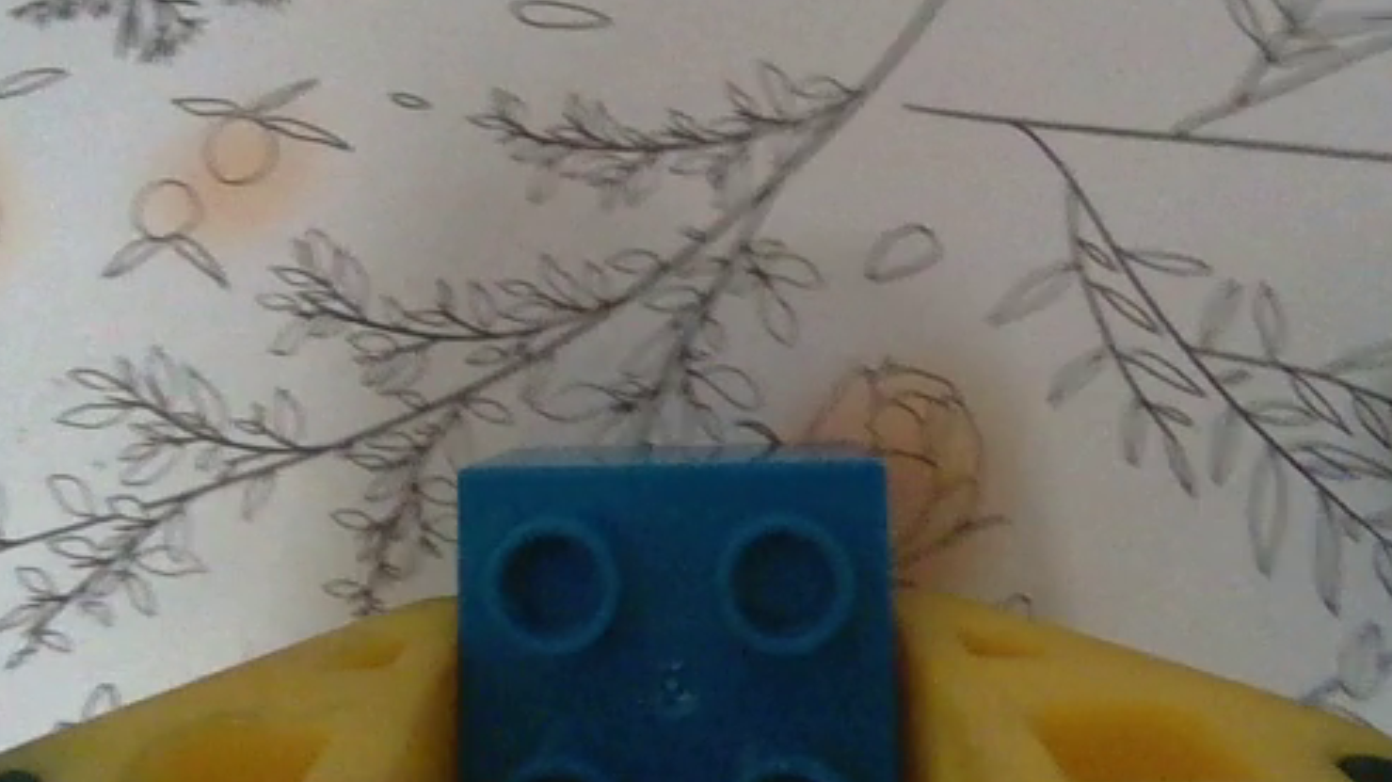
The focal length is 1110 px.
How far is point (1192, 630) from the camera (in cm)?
9.5
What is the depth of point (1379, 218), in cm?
9.8
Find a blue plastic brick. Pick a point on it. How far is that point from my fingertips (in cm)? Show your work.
Where the fingertips would meet: pixel (683, 650), depth: about 9.3 cm
Blue plastic brick: pixel (681, 676), depth: about 7.8 cm
Forward = object depth - fingertip depth = 7.8 - 9.3 = -1.5 cm
Right of the fingertips: about 0.0 cm
Down from the fingertips: about -0.4 cm
Total distance = sqrt(forward^2 + right^2 + down^2) = sqrt((-1.5)^2 + 0.0^2 + (-0.4)^2) = 1.6 cm
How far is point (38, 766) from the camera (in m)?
0.06
